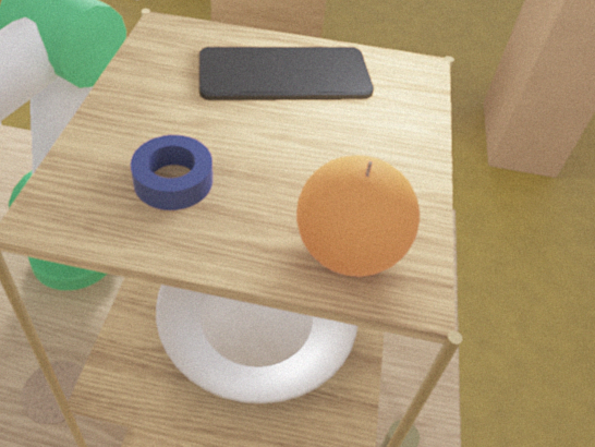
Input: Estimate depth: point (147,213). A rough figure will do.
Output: 0.39 metres
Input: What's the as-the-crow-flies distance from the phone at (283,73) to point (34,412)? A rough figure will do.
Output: 0.61 metres
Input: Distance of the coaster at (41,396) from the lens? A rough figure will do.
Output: 0.82 metres
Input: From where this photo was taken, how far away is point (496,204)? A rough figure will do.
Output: 2.23 metres
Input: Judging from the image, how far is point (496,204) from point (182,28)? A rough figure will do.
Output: 1.89 metres
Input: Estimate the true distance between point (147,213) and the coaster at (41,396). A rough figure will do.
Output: 0.56 metres
